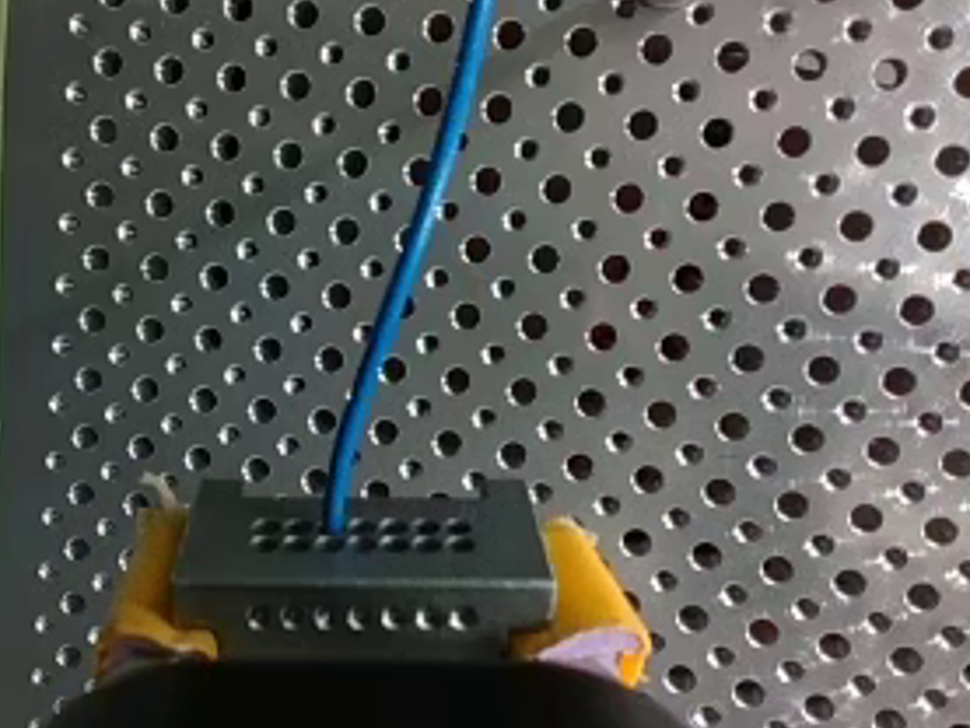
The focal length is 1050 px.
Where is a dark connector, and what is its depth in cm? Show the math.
Pixel: (365, 554)
Opposite edges: (176, 570), (551, 570)
Apparent size = 551 - 176 = 375 px
True size ~ 4.0 cm
Distance from the camera = focal length * true size / apparent size = 1050 * 4.0 / 375 = 11.2 cm
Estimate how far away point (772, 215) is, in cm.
29.4
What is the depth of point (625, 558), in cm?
32.0
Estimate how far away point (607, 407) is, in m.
0.31
